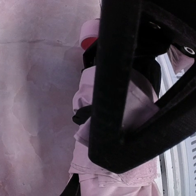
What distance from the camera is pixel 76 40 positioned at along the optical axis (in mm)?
153

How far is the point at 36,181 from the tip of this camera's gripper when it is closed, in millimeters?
61

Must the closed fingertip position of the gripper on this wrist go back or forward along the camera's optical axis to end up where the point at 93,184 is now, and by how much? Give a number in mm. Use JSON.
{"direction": "back", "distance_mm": 40}

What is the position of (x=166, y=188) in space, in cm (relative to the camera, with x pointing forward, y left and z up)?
(13.3, -7.9, -10.6)

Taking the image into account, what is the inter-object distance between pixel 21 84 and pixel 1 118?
36mm

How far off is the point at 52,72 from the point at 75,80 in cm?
2.4

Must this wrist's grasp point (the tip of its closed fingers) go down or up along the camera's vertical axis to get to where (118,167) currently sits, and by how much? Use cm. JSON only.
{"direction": "up", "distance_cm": 2.4}

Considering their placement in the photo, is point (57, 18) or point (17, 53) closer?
point (17, 53)

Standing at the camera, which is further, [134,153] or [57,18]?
[57,18]

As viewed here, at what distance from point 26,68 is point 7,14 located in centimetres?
8.8

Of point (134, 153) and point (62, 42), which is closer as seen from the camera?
point (134, 153)

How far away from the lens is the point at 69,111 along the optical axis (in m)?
0.128

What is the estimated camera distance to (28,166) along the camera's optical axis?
0.332 feet

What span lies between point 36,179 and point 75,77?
0.101 m

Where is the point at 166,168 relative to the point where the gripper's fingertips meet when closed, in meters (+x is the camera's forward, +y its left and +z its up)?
(0.047, -0.072, -0.032)

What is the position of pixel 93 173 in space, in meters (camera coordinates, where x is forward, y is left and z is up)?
(0.055, 0.002, -0.031)

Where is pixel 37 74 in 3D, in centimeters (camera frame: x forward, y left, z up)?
(12.8, 5.7, 2.2)

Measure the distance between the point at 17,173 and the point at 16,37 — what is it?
0.133m

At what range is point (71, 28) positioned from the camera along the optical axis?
6.15 inches

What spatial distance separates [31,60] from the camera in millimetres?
129

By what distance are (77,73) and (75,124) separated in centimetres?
5.1

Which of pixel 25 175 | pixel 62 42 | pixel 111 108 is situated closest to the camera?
pixel 111 108

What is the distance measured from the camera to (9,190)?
0.289 ft

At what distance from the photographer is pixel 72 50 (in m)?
0.147

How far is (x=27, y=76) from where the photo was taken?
4.86 inches

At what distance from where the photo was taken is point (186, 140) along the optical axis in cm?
16.1

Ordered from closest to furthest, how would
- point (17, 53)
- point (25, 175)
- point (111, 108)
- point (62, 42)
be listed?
point (111, 108), point (25, 175), point (17, 53), point (62, 42)
